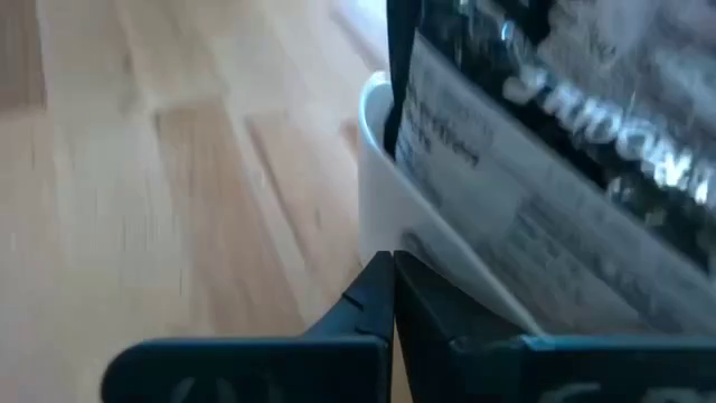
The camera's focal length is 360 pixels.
**Which object lies further away from the lens, the point at <559, 133> or the point at <318, 127>?
[1] the point at <559, 133>
[2] the point at <318, 127>**
2

**If I'm looking through this camera, how far away is the point at <148, 335>?
[1] 13.5 cm
[2] 7.7 cm**
1

**Could you estimate how far the point at <102, 322> is from the camera?
[1] 53.7 cm
[2] 21.4 cm
[3] 33.9 cm
[4] 13.5 cm**
4

**Distance from camera: which is greater, the point at <64, 251> or the point at <354, 314>?
[1] the point at <64, 251>
[2] the point at <354, 314>**
1

